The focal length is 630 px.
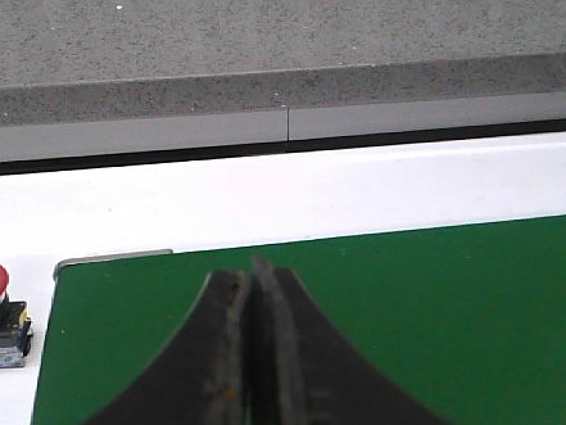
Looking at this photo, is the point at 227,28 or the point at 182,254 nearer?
the point at 182,254

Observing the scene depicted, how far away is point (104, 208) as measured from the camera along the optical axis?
0.563 meters

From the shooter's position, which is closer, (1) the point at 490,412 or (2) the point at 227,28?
(1) the point at 490,412

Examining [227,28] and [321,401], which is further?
[227,28]

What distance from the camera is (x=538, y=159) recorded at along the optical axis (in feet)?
2.008

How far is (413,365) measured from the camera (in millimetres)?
368

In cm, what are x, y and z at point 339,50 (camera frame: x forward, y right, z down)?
(57.8, 5.2, -15.0)

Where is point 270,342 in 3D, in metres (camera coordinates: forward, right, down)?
(0.089, -0.002, 0.018)

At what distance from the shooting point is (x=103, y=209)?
562mm

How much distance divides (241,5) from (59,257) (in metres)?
0.321

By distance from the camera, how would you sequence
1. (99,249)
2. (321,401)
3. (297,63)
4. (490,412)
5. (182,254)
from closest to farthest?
1. (321,401)
2. (490,412)
3. (182,254)
4. (99,249)
5. (297,63)

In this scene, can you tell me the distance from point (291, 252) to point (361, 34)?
272 millimetres

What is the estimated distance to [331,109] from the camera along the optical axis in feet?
1.969

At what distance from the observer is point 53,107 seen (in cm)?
55.5

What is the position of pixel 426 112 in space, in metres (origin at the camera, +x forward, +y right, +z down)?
(0.617, 0.140, -0.098)

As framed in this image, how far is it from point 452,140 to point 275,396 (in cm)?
59.0

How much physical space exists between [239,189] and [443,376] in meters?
0.279

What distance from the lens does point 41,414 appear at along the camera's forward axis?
1.133 ft

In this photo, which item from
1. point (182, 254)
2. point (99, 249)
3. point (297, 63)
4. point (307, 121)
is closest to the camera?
point (182, 254)

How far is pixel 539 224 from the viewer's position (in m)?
0.449

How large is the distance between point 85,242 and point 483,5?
17.84 inches

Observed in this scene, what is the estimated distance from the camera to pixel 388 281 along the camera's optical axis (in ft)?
1.352

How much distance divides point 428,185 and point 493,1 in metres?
0.217
